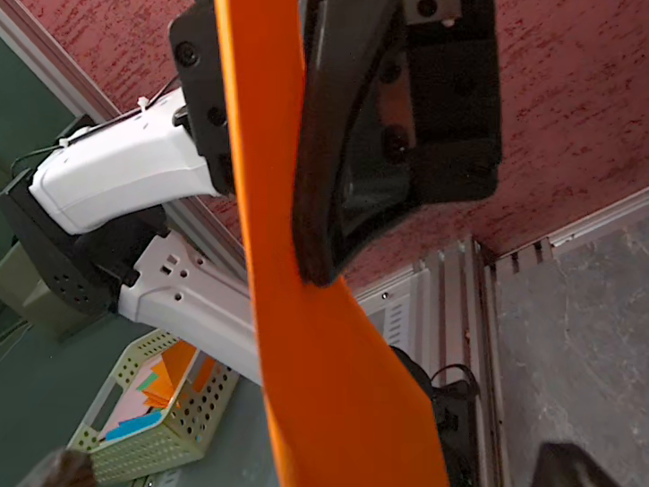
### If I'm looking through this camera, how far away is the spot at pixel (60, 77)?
71.6 cm

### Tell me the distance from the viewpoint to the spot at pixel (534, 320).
64.2 cm

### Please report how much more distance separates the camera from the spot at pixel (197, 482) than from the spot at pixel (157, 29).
15.7 cm

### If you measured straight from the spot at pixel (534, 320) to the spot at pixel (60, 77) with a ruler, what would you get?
60.6 cm

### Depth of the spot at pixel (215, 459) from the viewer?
84.9 cm

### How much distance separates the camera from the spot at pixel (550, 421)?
55.9 cm

